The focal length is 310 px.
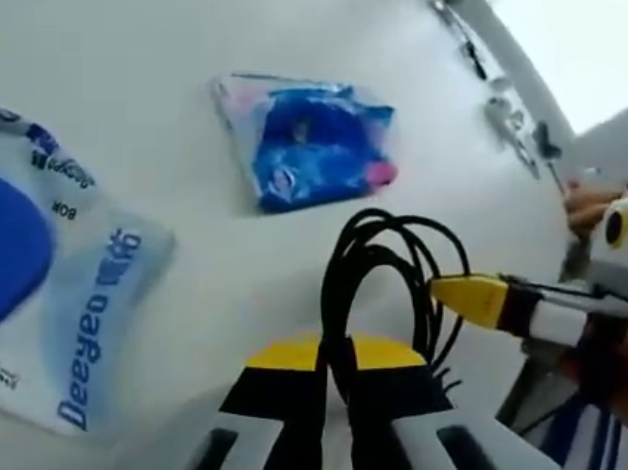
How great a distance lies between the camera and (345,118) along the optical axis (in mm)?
223

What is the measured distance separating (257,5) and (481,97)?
23.69 inches

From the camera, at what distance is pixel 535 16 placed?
1329mm

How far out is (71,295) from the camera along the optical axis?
0.10 meters

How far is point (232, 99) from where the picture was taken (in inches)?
7.12

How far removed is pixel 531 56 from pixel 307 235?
2.28m

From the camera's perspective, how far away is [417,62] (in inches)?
17.53

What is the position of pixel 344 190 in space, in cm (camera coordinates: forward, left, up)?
(22.3, -2.2, 3.2)

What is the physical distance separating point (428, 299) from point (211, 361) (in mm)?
128

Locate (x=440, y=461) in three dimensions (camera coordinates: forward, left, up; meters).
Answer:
(0.046, -0.024, -0.046)

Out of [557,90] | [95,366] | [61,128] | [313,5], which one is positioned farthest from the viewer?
[557,90]

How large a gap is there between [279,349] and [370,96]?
28.5 centimetres

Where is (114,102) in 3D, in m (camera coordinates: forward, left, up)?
(0.147, 0.121, 0.075)

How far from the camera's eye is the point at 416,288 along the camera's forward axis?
0.18m

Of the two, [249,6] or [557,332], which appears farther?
[249,6]

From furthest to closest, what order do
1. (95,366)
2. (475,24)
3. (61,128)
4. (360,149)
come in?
(475,24) > (360,149) > (61,128) > (95,366)

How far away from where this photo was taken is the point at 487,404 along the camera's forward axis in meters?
0.25

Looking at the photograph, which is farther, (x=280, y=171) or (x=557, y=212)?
(x=557, y=212)

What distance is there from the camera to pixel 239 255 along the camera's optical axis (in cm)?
16.8

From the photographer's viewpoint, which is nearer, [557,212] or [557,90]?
[557,212]

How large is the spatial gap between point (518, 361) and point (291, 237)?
347mm

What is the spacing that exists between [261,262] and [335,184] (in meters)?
0.08

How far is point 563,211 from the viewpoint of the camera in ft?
3.02
